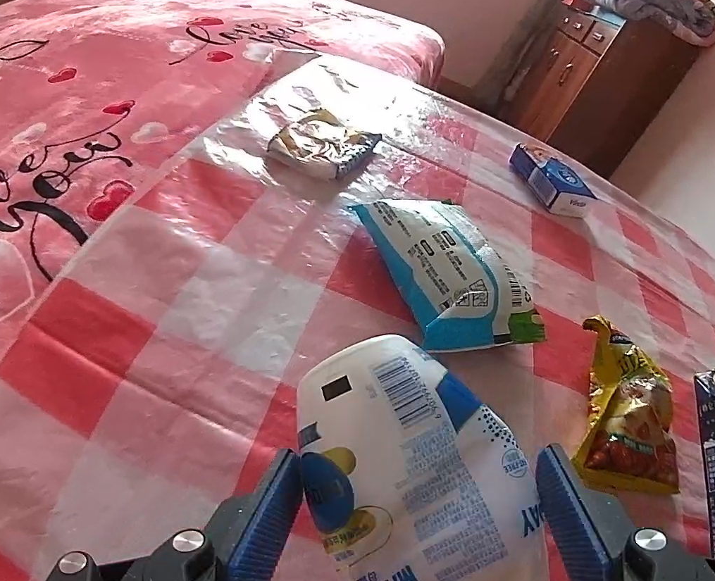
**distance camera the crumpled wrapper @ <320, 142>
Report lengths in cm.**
Approx. 27.6 centimetres.

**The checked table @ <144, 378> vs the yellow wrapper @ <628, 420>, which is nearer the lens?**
The checked table.

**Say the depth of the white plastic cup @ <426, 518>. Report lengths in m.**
Approx. 0.093 metres.

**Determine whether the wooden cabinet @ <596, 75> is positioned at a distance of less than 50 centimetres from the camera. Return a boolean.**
False

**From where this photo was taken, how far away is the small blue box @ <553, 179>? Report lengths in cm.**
Approx. 32.7 centimetres.

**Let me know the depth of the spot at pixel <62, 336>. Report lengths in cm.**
Approx. 14.8 centimetres.

